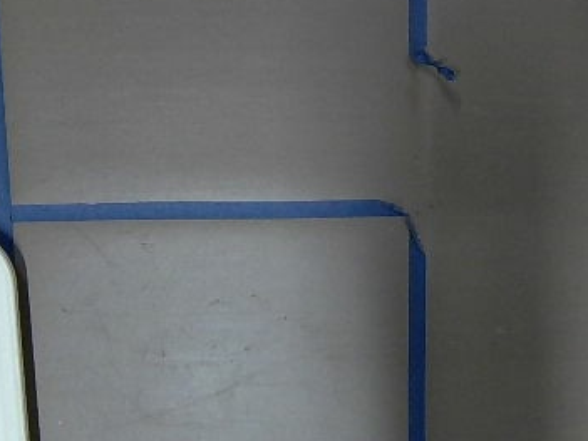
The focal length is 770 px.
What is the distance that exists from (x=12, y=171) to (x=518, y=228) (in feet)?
0.953

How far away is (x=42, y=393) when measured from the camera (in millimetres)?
471

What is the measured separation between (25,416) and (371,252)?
226 mm

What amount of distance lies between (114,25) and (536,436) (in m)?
0.340

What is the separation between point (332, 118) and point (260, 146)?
0.044 m

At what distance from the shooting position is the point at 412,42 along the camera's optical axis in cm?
42.8

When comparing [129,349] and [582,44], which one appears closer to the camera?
[582,44]

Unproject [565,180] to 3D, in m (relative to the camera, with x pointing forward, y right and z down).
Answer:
(0.431, 0.155, -0.023)

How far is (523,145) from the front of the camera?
431mm

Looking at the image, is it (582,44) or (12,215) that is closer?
(582,44)

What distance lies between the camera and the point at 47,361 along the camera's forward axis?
18.46 inches

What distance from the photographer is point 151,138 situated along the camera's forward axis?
17.60 inches

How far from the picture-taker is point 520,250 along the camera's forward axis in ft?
1.438

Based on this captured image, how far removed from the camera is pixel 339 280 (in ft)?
1.473

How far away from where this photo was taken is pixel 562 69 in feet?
1.390

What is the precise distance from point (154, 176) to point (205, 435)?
15.6cm

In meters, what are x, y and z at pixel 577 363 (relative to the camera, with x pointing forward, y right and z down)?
(0.444, 0.167, 0.084)

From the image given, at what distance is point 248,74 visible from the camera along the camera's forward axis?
43.8cm

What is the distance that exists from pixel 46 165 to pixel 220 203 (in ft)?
0.330

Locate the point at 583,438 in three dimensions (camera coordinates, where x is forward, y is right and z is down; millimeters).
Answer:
(449, 173, 130)
